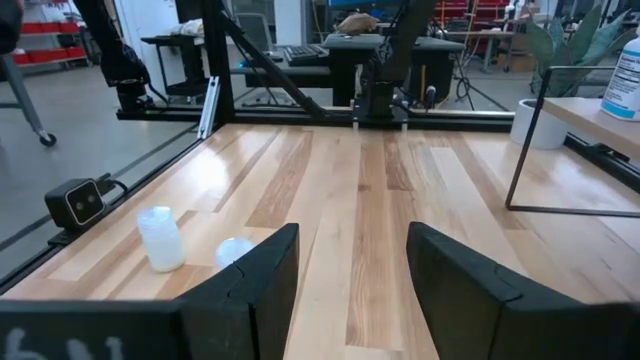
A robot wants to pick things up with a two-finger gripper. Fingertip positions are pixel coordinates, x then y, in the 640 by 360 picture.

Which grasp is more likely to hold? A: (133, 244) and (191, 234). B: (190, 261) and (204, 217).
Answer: A

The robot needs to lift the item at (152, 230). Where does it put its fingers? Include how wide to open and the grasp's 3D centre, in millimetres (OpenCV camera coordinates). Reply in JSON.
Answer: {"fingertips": [[132, 249], [189, 232]], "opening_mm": 53, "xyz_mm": [-160, 55, 322]}

